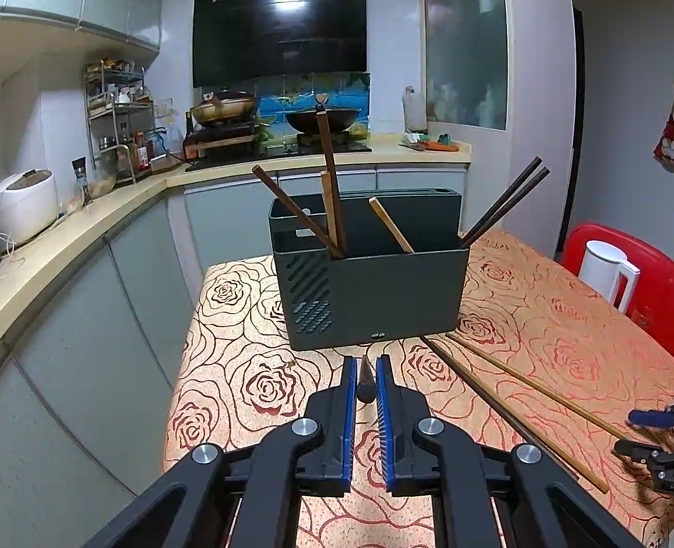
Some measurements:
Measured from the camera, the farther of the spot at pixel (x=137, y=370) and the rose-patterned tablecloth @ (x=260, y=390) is the spot at pixel (x=137, y=370).
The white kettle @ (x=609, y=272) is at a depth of 594 mm.
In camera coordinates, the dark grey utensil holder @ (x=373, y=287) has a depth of 330 mm.
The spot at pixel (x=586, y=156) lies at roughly 1646 mm from the camera.
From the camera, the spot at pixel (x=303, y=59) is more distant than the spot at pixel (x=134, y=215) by 429 mm.
